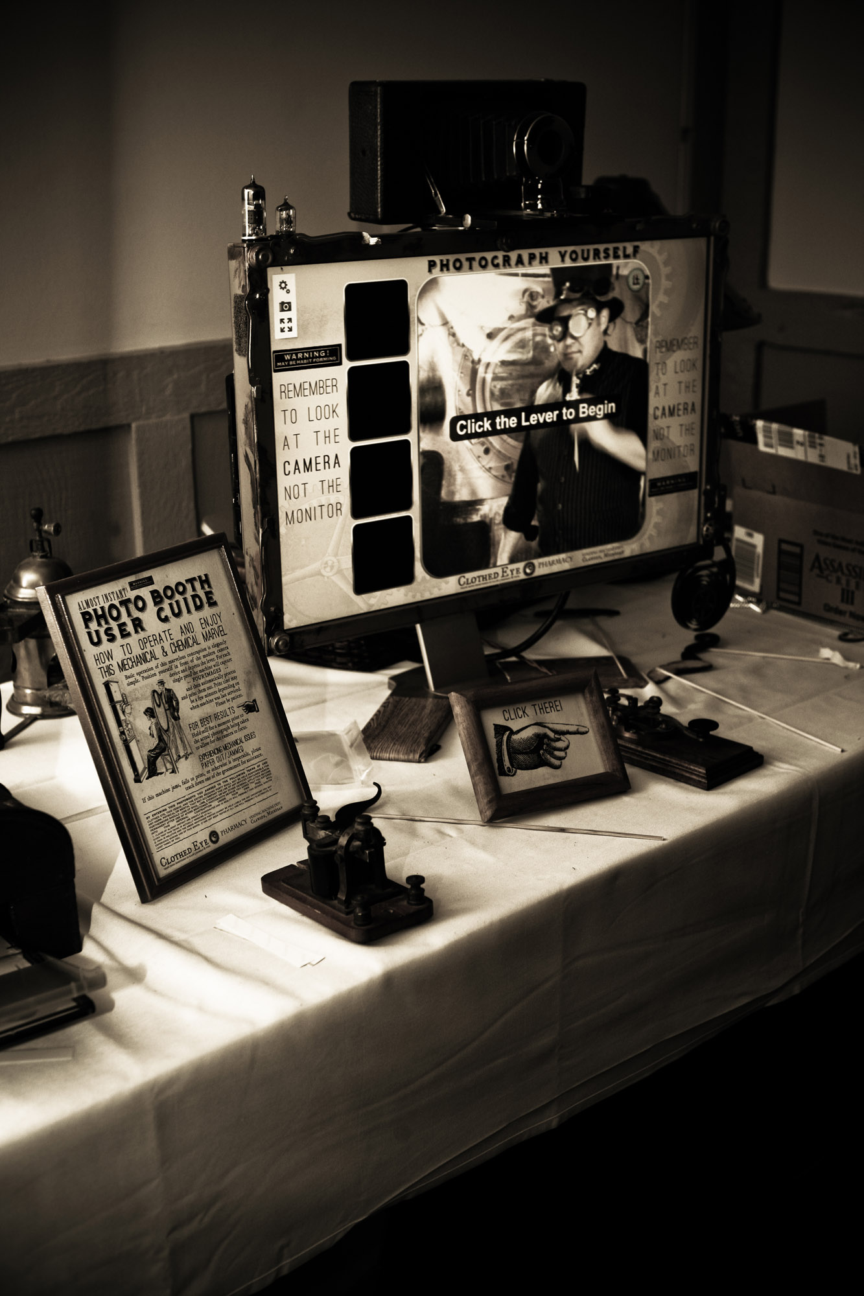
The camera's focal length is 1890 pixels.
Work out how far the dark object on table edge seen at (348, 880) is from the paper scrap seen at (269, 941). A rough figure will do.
8 centimetres
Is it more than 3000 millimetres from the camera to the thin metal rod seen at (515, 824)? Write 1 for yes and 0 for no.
0
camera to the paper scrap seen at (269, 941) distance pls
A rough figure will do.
148 centimetres
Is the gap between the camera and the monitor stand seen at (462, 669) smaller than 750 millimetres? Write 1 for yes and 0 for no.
0
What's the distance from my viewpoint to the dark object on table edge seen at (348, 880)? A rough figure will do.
150 centimetres
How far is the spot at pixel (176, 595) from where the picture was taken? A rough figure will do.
159 centimetres
